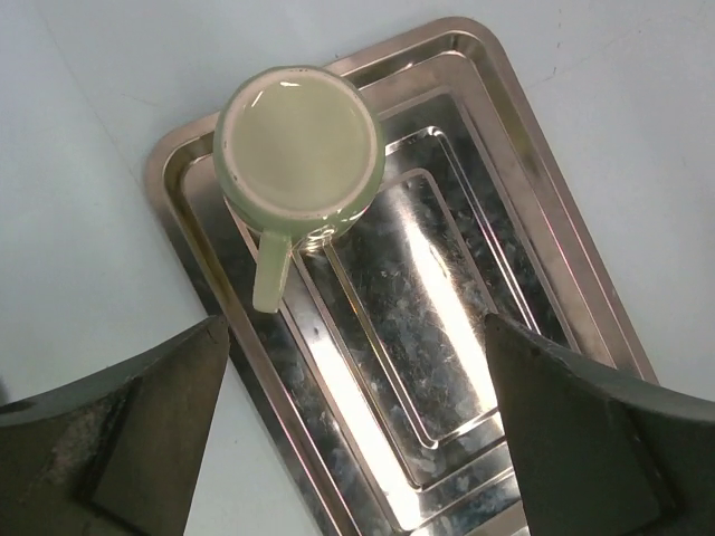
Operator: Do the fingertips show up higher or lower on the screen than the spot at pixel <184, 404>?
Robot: Higher
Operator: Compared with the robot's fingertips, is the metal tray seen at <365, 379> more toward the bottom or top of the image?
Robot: Bottom
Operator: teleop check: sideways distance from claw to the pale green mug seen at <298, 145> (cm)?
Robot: left by 2.7
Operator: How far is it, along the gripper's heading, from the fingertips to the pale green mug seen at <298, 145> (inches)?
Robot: 3.7
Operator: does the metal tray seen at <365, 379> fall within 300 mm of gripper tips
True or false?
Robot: True
